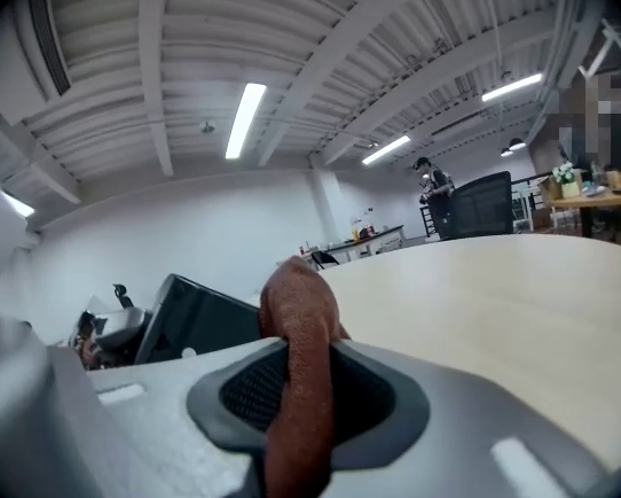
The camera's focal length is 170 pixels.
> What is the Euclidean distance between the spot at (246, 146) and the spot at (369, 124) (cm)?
241
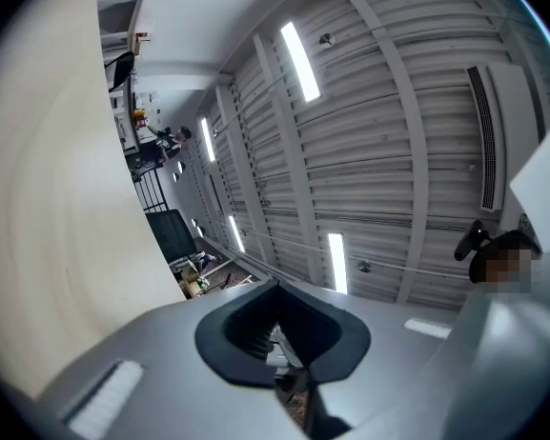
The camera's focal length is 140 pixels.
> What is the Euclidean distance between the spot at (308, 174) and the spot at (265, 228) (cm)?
207
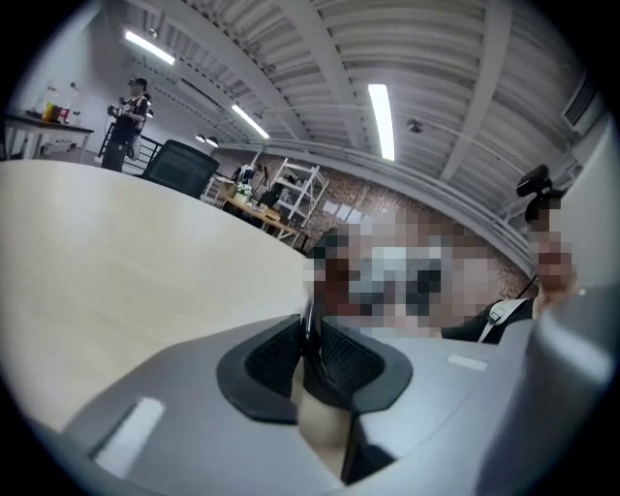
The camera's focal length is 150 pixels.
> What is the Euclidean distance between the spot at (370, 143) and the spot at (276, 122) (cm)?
245
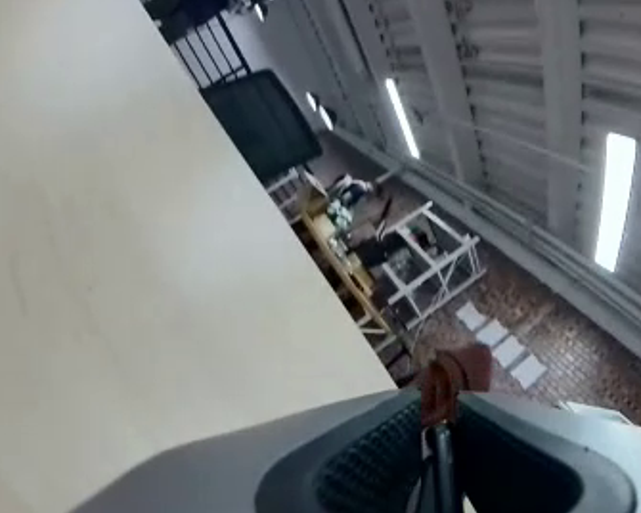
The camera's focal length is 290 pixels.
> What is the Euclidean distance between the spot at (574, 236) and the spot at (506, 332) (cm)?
147
